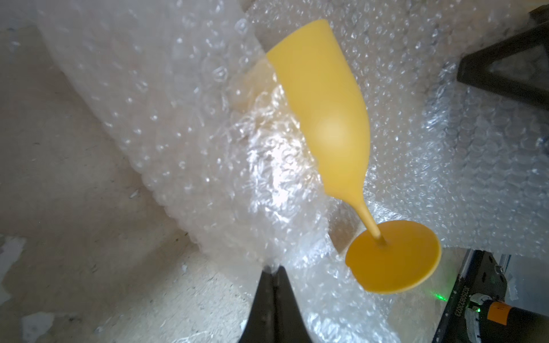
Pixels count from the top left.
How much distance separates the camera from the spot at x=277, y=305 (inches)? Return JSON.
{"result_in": 3}
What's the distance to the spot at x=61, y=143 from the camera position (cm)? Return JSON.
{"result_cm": 12}
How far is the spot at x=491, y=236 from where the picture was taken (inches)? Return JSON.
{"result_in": 7}
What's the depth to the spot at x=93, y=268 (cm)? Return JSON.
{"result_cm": 12}
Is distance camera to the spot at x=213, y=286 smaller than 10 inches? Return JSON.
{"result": true}
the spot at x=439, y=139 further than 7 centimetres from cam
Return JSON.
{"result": true}
